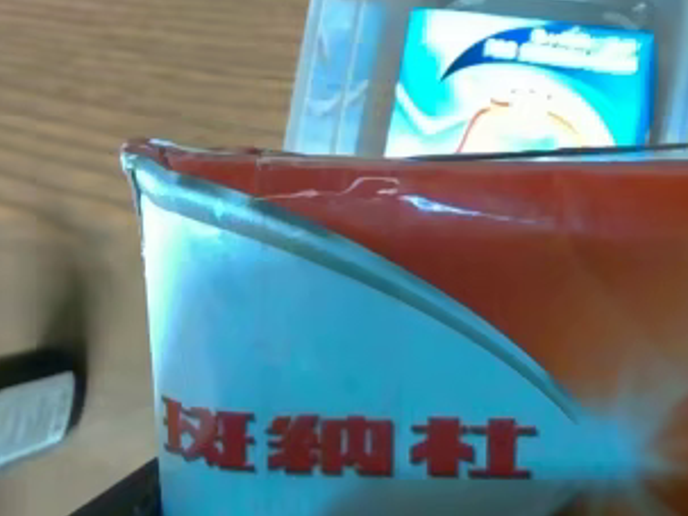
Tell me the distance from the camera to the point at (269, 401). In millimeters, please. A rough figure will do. 71 mm
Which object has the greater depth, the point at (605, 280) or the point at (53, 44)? The point at (53, 44)
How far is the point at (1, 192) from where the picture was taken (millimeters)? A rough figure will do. 413 mm
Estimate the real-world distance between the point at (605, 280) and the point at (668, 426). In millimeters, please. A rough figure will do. 15 mm
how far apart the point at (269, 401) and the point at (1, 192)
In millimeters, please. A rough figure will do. 384 mm
